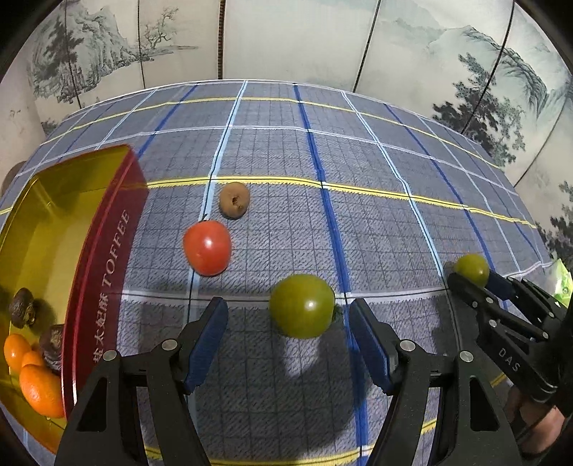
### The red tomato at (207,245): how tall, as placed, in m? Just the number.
0.028

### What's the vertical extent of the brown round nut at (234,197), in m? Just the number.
0.022

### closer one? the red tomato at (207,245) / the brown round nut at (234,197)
red tomato

